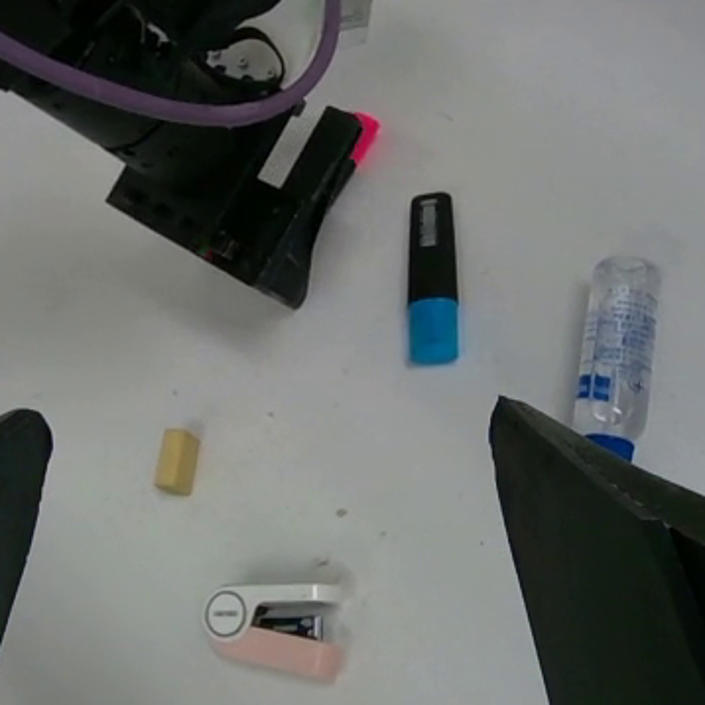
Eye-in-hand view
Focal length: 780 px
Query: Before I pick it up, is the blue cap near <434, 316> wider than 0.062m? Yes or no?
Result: No.
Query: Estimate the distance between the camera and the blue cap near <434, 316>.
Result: 0.410m.
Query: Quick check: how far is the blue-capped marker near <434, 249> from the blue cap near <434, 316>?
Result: 0.043m.
